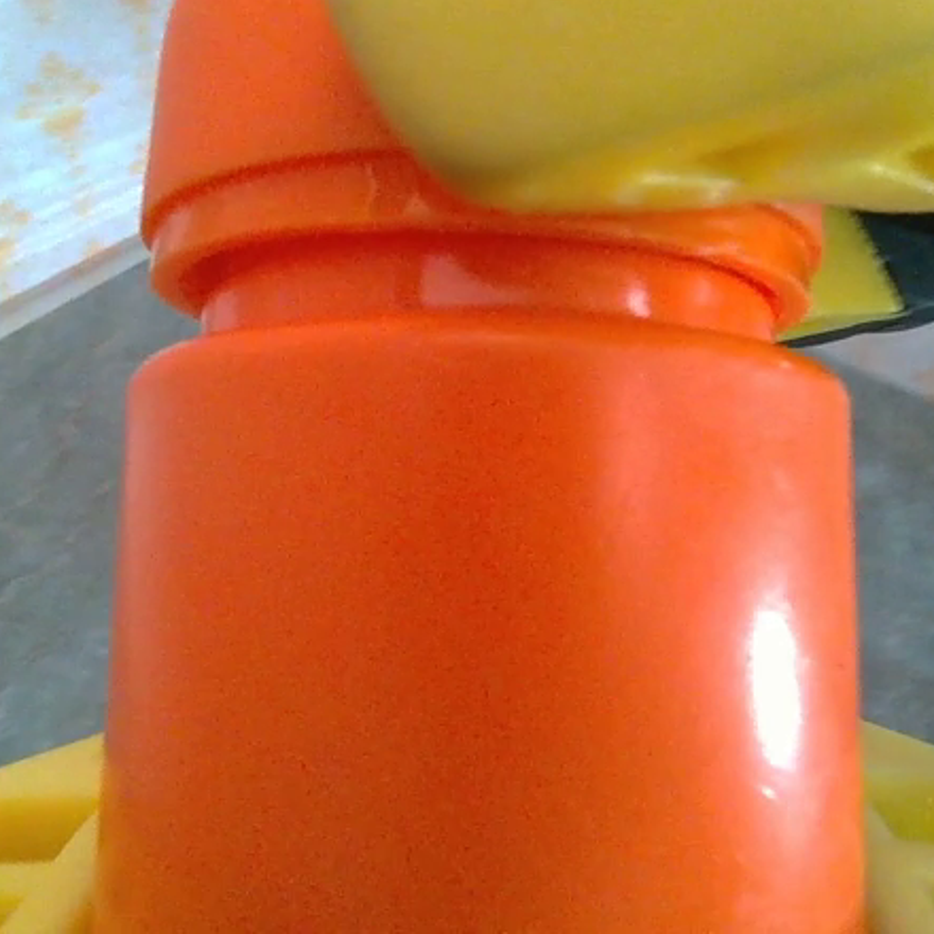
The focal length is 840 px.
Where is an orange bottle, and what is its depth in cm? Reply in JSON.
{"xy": [485, 631], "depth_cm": 4.8}
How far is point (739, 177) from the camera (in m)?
0.047
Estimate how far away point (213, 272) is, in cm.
6.0
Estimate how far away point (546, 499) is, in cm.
4.8
